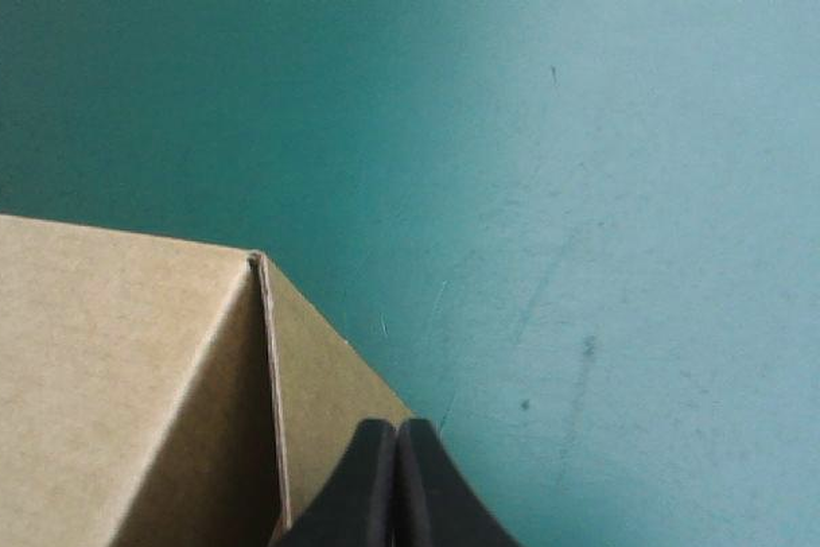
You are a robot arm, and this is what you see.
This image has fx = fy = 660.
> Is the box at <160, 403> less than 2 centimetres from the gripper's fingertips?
Nope
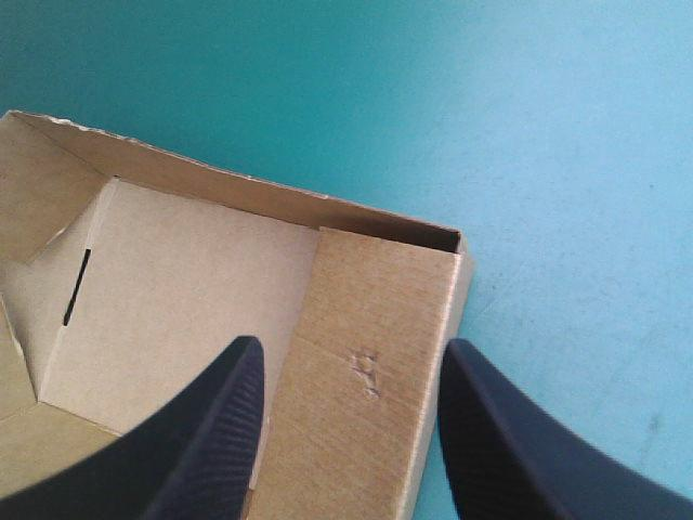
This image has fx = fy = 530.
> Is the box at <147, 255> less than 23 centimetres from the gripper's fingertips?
Nope
